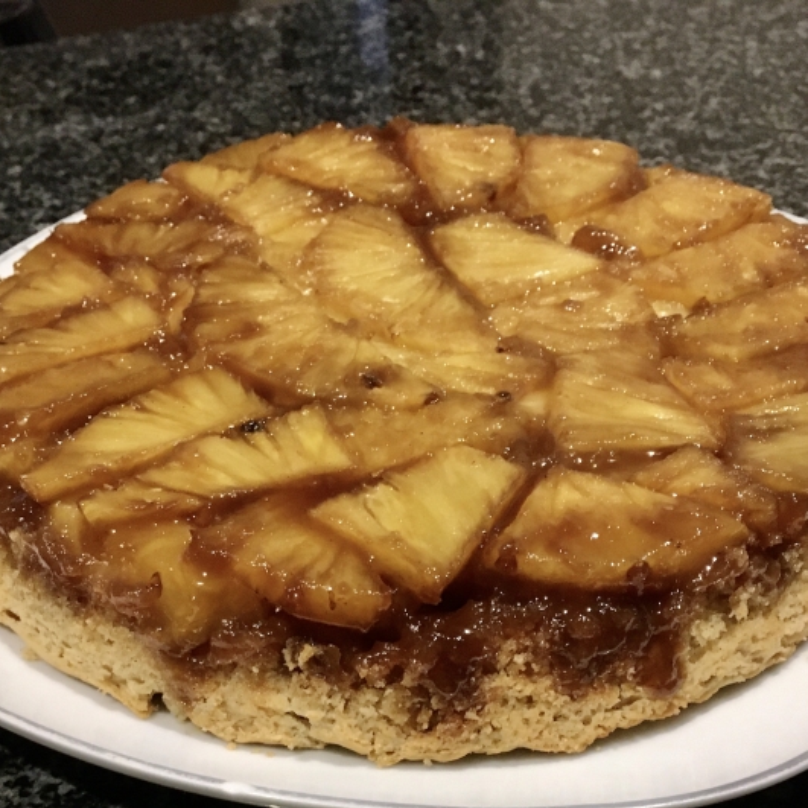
The camera sees the pineapple slice at pixel 609,534 at a depth of 37.3cm.
Looking at point 124,267 and point 108,557, what sits nearer the lens is point 108,557.
The distance between the lens and point 612,303 is 45.6cm.
The photo places point 498,352 at a depth of 43.7cm.
